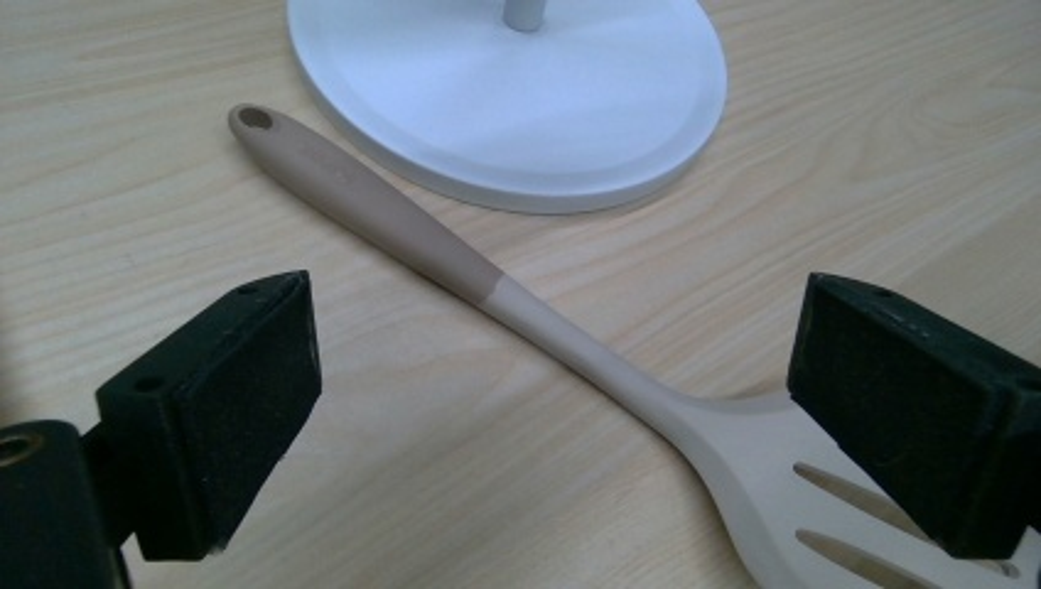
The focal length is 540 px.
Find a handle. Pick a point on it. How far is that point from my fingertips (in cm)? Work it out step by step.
Where the fingertips would meet: at (567, 304), depth: about 11.2 cm
Handle: at (298, 155), depth: about 19.0 cm
Ahead = object depth - fingertip depth = 19.0 - 11.2 = 7.8 cm
Right of the fingertips: about -8.9 cm
Down from the fingertips: about -5.2 cm
Total distance = sqrt(ahead^2 + right^2 + down^2) = sqrt(7.8^2 + (-8.9)^2 + (-5.2)^2) = 12.9 cm
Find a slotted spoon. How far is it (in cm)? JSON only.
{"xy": [821, 533], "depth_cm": 15.5}
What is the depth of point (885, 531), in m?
0.15
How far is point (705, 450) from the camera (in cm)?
17.4
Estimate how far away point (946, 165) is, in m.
0.29
